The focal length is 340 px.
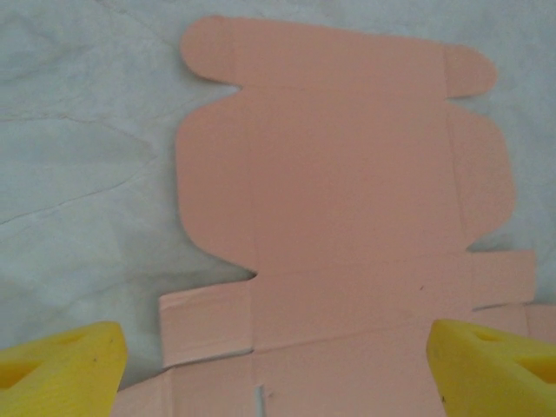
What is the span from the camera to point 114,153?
0.165 meters

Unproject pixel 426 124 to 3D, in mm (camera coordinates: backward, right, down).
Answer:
(-224, 101, -56)

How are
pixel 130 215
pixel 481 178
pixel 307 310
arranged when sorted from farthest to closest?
pixel 481 178 > pixel 307 310 > pixel 130 215

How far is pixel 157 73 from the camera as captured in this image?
0.174 meters

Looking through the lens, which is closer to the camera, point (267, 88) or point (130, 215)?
point (130, 215)

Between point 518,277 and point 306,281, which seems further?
point 518,277

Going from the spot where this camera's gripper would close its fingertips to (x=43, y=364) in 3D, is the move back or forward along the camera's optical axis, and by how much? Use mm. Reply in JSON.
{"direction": "back", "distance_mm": 25}

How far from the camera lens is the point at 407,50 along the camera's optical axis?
22.4 cm

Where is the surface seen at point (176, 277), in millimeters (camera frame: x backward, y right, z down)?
(-169, -48, 34)

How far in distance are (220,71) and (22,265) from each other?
0.134m

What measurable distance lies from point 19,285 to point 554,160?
0.353 meters

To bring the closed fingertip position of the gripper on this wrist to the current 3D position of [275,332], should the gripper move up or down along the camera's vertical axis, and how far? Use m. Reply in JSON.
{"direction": "down", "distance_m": 0.030}

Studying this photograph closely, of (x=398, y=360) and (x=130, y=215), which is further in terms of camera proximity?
(x=398, y=360)

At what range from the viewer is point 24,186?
15.3cm

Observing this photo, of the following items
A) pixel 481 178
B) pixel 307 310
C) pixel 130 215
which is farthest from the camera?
pixel 481 178

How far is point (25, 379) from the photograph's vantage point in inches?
2.46

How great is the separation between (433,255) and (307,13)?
16.9 centimetres

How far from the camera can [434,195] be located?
22.1 centimetres

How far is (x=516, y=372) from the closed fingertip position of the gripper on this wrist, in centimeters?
5.4

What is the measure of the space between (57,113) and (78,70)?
0.023 meters

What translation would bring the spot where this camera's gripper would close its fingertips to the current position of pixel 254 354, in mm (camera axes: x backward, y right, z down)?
(-85, -11, 41)

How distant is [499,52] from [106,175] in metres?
0.280

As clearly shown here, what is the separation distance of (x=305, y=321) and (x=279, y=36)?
6.41 inches

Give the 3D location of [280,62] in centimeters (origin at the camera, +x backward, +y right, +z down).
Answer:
(-19.6, 0.4, -8.5)

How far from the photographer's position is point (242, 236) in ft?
0.594

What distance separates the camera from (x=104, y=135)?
16.5 centimetres

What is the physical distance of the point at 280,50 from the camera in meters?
0.196
